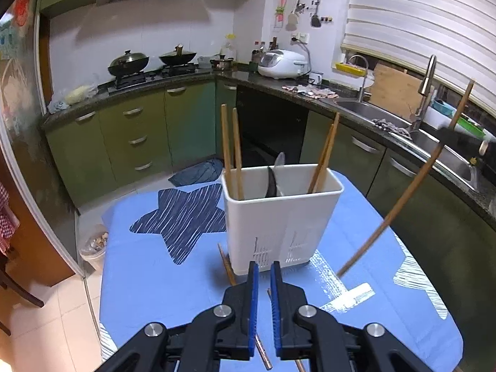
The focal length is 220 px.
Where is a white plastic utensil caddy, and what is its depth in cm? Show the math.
Pixel: (282, 229)
Opposite edges: (226, 223), (332, 212)
Apparent size = sqrt((332 - 226)^2 + (223 - 212)^2) = 107 px
Actual size: about 13.8 cm
Depth = focal length * actual size / apparent size = 220 * 13.8 / 107 = 28.4 cm
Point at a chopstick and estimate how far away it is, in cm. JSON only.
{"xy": [268, 365], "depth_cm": 24.3}
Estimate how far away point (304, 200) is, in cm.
24.8
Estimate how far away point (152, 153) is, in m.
1.46
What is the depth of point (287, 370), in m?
0.24
